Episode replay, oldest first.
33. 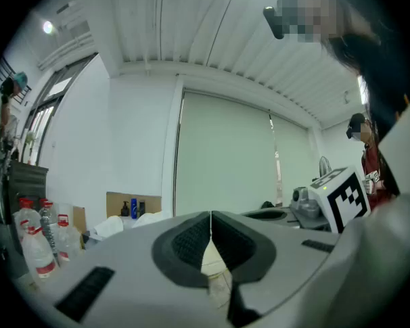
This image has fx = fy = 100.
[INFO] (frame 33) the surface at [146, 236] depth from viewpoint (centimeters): 6
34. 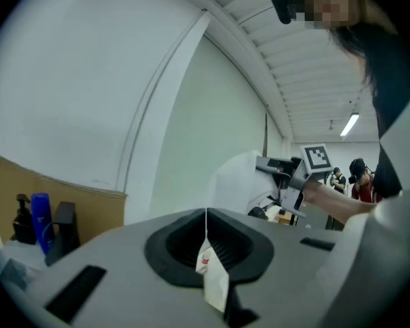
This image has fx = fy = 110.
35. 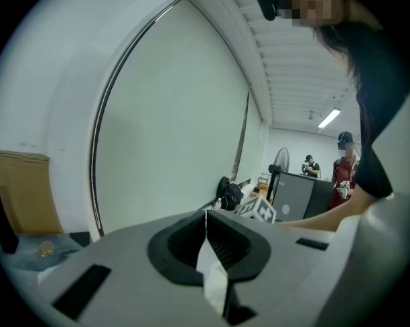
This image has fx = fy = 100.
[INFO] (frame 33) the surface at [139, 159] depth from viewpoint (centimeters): 93
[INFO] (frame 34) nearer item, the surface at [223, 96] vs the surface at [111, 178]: surface at [111, 178]
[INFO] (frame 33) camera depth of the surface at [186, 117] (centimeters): 128
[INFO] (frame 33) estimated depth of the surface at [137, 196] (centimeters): 85
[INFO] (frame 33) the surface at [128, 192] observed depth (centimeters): 85
